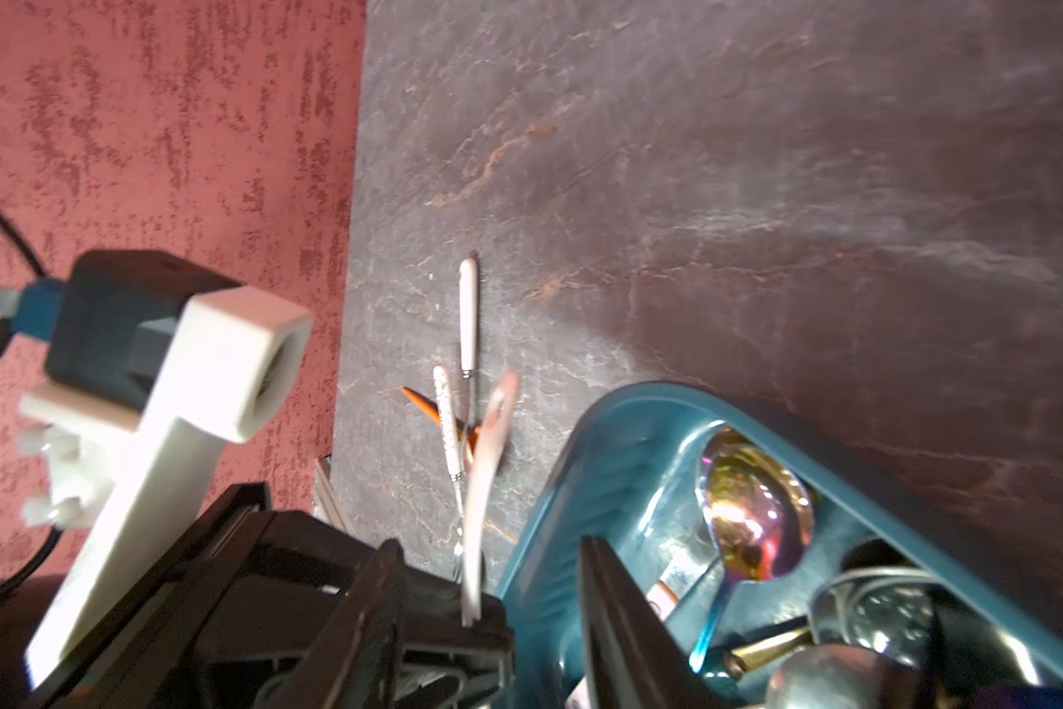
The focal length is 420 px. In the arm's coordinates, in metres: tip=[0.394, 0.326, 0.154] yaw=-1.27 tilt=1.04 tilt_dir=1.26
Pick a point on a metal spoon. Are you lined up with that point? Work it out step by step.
Metal spoon: pixel (758, 511)
Where the gripper would land, going straight down: (732, 478)
Offset right in the image ≈ 0.008 m
Offset up in the image ≈ -0.010 m
Image right, in the arm's axes = (cos(yaw), sin(yaw)) = (cos(-1.27), sin(-1.27)) = (0.296, -0.955)
Image up, in the arm's axes = (-sin(yaw), cos(yaw)) = (0.955, 0.296)
Move = offset right * image right + offset up * image up = 0.008 * (0.296, -0.955) + (-0.010) * (0.955, 0.296) = (-0.007, -0.011) m
Goal = tip + move = (0.394, 0.326) + (-0.007, -0.011) = (0.387, 0.315) m
Length of the move = sqrt((-0.007)^2 + (-0.011)^2) = 0.013 m
Lined up (within 0.02 m)? 0.013 < 0.02, so yes
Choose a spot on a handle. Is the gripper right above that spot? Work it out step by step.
Handle: pixel (469, 278)
Where the gripper would land, going straight down: (732, 478)
Offset right in the image ≈ -0.199 m
Offset up in the image ≈ 0.095 m
Image right, in the arm's axes = (cos(yaw), sin(yaw)) = (cos(-1.27), sin(-1.27)) = (0.296, -0.955)
Image up, in the arm's axes = (-sin(yaw), cos(yaw)) = (0.955, 0.296)
Move = offset right * image right + offset up * image up = -0.199 * (0.296, -0.955) + 0.095 * (0.955, 0.296) = (0.032, 0.218) m
Goal = tip + move = (0.394, 0.326) + (0.032, 0.218) = (0.426, 0.544) m
Length of the move = sqrt(0.032^2 + 0.218^2) = 0.220 m
Lined up (within 0.02 m)? 0.220 >= 0.02, so no
